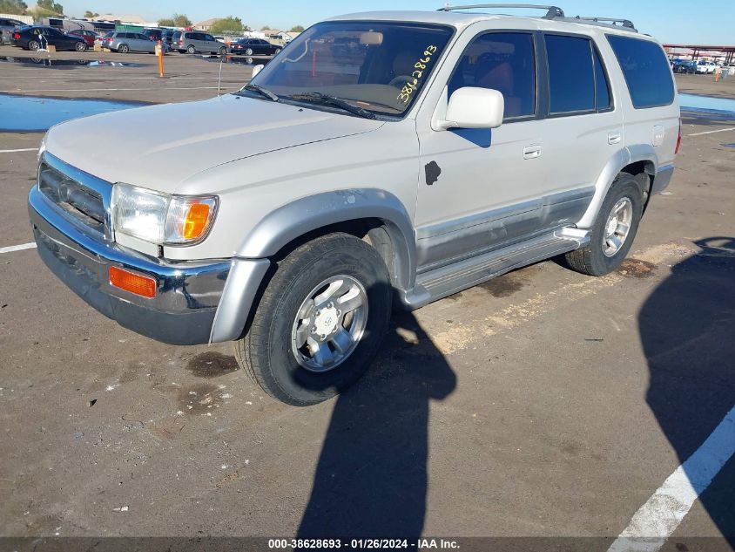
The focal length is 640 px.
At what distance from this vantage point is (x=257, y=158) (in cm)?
298

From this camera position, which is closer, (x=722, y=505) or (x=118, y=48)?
(x=722, y=505)

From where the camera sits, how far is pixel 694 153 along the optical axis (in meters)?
13.3

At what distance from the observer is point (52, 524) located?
8.47ft

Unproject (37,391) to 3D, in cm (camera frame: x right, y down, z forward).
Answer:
(-177, 62, 343)

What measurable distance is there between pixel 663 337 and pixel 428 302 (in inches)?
77.6

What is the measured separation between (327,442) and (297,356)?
46cm

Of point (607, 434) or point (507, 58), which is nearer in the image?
point (607, 434)

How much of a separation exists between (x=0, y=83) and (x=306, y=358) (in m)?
17.5

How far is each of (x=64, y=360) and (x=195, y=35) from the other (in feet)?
139

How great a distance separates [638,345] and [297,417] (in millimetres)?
2509

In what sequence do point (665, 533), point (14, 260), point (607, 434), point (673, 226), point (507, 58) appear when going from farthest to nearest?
point (673, 226)
point (14, 260)
point (507, 58)
point (607, 434)
point (665, 533)

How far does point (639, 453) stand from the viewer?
3282 millimetres

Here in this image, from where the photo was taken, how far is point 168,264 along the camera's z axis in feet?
9.35

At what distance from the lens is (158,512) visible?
269 cm

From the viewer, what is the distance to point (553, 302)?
5.14 m

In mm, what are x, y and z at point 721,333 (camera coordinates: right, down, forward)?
(2591, 421, 4701)

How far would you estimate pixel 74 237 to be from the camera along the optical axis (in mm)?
3181

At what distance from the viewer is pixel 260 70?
498cm

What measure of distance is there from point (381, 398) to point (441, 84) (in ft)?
6.02

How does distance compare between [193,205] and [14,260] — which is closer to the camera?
[193,205]

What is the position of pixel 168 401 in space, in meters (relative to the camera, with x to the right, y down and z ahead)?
(-1.07, 0.67, 3.45)

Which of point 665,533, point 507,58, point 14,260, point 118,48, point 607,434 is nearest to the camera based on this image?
point 665,533
